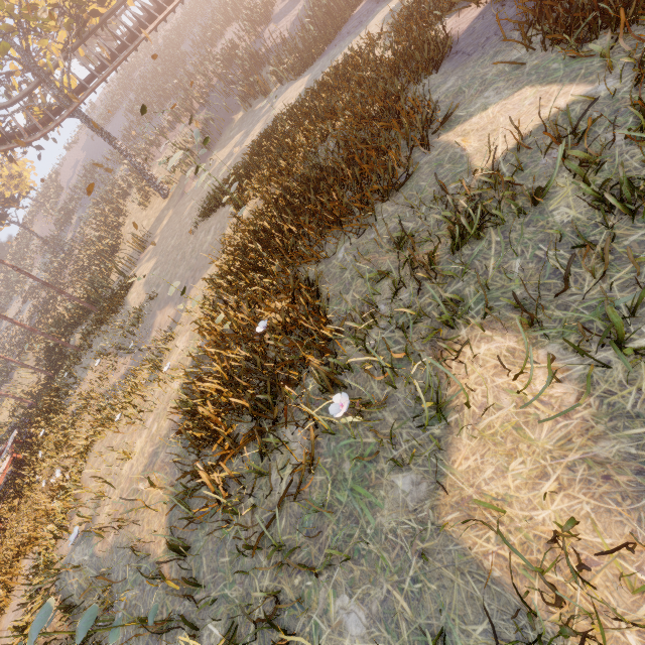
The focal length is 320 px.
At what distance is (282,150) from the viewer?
28.8 ft

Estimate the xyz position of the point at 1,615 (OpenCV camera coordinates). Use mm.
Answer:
(-7173, 6543, 7207)

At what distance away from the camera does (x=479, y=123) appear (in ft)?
13.5

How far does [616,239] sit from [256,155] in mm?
10959

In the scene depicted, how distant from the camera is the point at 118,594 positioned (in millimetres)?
3828

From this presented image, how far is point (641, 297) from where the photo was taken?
1847 mm

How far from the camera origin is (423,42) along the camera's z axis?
692 centimetres

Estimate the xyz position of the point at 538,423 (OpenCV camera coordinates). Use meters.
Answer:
(1.34, 0.63, 2.00)

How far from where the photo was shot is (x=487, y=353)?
97.2 inches

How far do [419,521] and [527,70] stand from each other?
208 inches

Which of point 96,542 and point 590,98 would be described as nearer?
point 590,98

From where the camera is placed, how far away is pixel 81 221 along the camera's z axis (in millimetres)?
36531

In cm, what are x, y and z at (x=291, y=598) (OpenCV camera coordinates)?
(-23, 211, 246)

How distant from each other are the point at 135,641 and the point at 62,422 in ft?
35.1

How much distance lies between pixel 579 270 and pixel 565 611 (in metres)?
2.06

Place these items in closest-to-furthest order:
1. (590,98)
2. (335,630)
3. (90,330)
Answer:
(335,630) < (590,98) < (90,330)

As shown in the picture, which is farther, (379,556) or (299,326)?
(299,326)

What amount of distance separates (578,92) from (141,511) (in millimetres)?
7173

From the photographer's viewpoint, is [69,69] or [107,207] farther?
[107,207]

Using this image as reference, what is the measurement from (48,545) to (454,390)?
842 cm

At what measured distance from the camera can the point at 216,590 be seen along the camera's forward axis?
2.96m

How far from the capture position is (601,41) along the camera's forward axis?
346 centimetres

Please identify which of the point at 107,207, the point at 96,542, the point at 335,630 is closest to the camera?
the point at 335,630
